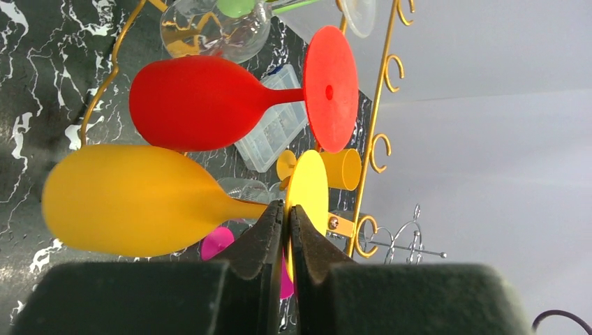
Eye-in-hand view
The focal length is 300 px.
Depth-wise, of the surface at column 252, row 264 and the surface at column 389, row 209, the nearer is the surface at column 252, row 264.
The z-distance from the camera to the surface at column 498, row 106 is 33.8 in.
The camera sees the surface at column 19, row 60 at a depth of 12.8 in.
The depth of the surface at column 166, row 157 is 7.4 in.
Out of the surface at column 292, row 193 and the surface at column 324, row 109, the one further from the camera is the surface at column 324, row 109.
